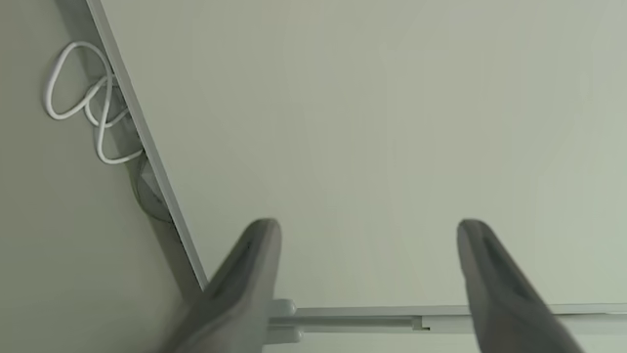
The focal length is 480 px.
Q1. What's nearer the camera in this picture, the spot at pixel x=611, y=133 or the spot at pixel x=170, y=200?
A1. spot at pixel x=611, y=133

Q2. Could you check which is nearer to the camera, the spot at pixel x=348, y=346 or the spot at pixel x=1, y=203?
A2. spot at pixel x=1, y=203

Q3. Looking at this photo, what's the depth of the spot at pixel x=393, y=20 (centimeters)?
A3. 64.7

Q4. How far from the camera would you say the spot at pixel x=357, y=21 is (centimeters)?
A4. 65.7

